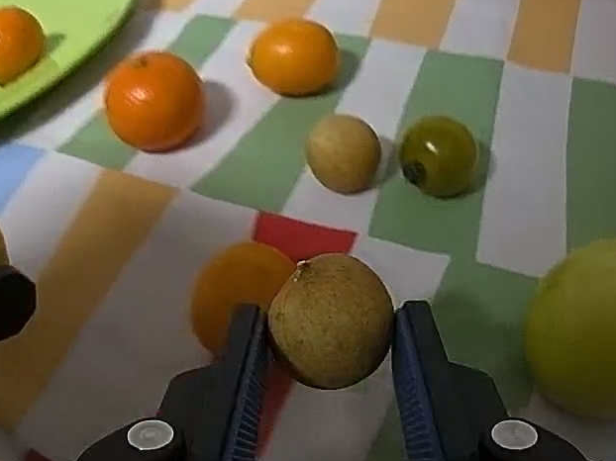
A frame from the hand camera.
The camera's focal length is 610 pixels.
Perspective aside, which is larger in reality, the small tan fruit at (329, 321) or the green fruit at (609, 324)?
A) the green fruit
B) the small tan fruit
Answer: A) the green fruit
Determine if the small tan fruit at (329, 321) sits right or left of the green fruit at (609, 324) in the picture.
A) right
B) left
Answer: B) left
